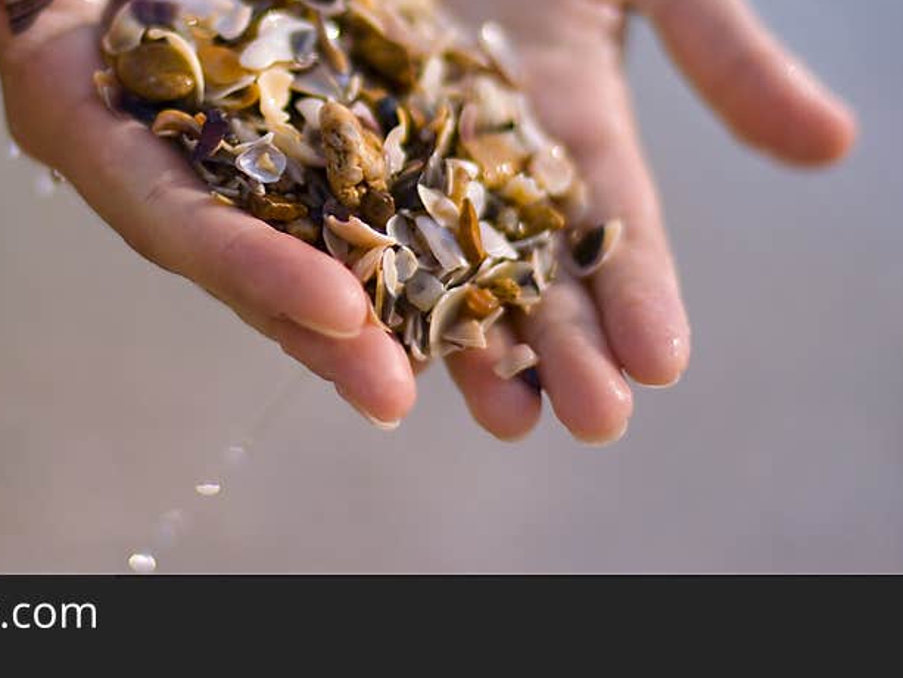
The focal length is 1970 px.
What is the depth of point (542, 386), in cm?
41.3
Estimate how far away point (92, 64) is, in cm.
43.2
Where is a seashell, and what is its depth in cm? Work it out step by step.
Location: (161, 70)
Edges: (115, 70), (199, 70)
Size in the image = 199 - 115 = 84 px
Real size ~ 1.8 cm
Distance = focal length * real size / size in the image = 1970 * 1.8 / 84 = 42.2 cm
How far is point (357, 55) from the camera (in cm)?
45.8
